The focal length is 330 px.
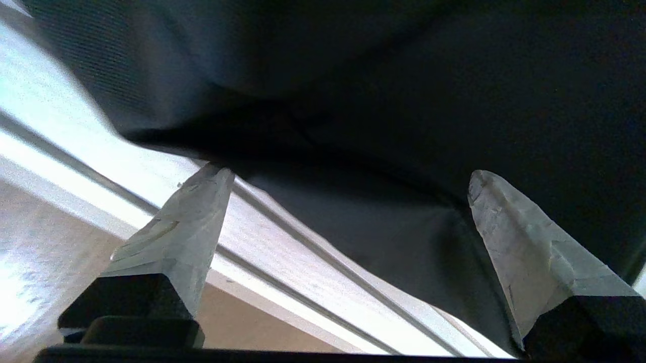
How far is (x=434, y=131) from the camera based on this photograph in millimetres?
155

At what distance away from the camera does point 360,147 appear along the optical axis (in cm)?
14.7

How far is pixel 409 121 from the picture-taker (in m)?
0.148

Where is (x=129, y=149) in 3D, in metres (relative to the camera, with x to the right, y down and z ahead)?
(-0.095, -0.018, 0.158)

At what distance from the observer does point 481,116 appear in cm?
15.8

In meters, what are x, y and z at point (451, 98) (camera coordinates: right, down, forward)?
(0.058, -0.040, 0.148)

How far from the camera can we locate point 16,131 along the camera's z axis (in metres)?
0.146

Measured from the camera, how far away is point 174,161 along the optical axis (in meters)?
0.169

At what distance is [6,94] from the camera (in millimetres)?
140

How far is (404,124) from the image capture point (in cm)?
14.8

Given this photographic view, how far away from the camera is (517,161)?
17.1cm

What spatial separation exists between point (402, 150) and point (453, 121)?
0.095 feet

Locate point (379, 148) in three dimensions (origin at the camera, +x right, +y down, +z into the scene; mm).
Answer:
(25, -17, 150)

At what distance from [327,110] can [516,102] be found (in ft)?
0.304
